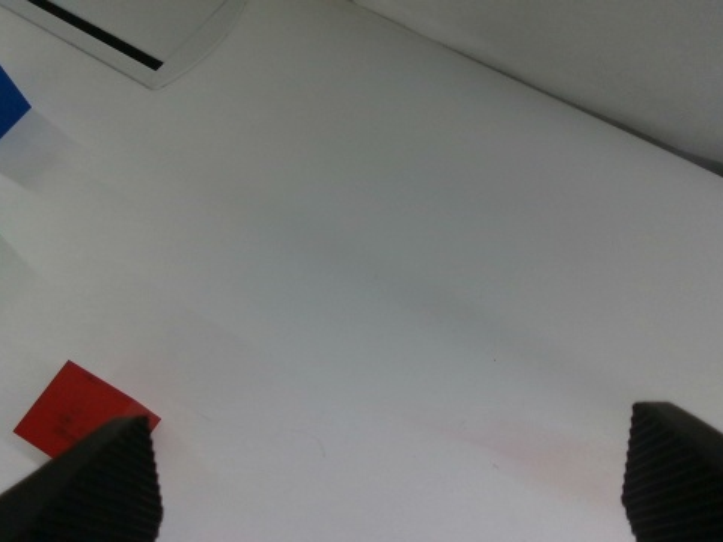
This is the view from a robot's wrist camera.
1. How far away does the red cube at pixel column 79, row 410 sit from the point where this was shot? No need to be exact. Write numbers in words.
thirty-nine centimetres
2. How far away does point column 74, row 407 sit from the point where this was shot? No need to be exact. Write numbers in words.
thirty-nine centimetres
3. How far away does point column 473, row 365 sit from the point where this was shot? No need to be exact. Write numbers in words.
forty-five centimetres
4. How far away does point column 658, row 101 sit from the point where this was shot? No need to be exact. Write numbers in words.
fifty-one centimetres
